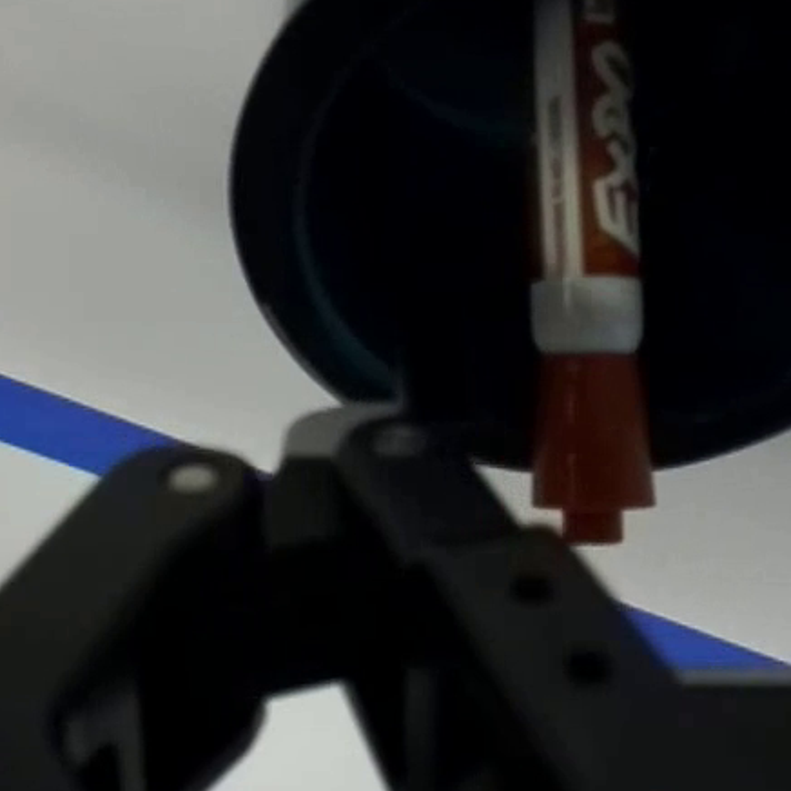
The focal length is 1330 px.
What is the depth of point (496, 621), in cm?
9.3
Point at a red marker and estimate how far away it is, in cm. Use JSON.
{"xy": [586, 184], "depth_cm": 20.1}
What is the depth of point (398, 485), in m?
0.118
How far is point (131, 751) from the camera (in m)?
0.098
